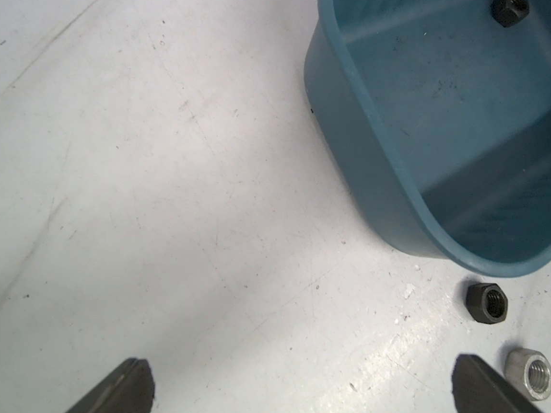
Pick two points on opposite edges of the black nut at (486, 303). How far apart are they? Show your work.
Actual size: about 2.5 cm
Edge pixels: (465, 303), (507, 303)
Size in pixels = 507 - 465 = 42 px
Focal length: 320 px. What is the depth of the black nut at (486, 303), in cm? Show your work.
Depth = focal length * actual size / size in pixels = 320 * 2.5 / 42 = 19.0 cm
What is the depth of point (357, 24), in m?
0.204
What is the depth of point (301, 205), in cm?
18.0
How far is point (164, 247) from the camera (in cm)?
15.6
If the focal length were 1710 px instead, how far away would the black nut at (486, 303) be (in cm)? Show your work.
Depth = focal length * actual size / size in pixels = 1710 * 2.5 / 42 = 101.8 cm
